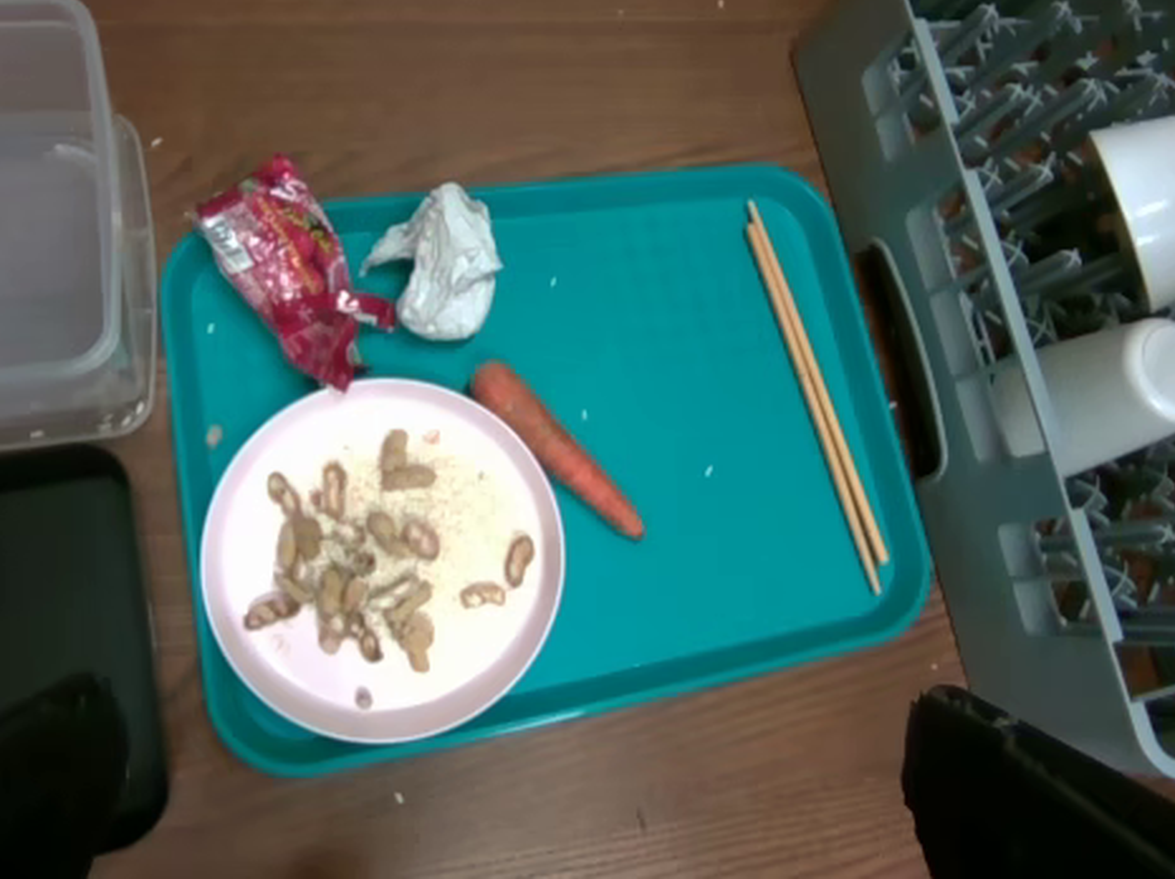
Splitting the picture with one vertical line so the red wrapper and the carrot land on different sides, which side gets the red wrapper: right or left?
left
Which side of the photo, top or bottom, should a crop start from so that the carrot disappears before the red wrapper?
bottom
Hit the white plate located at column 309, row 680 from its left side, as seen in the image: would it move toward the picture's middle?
yes
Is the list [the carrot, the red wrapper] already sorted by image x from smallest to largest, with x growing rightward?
no
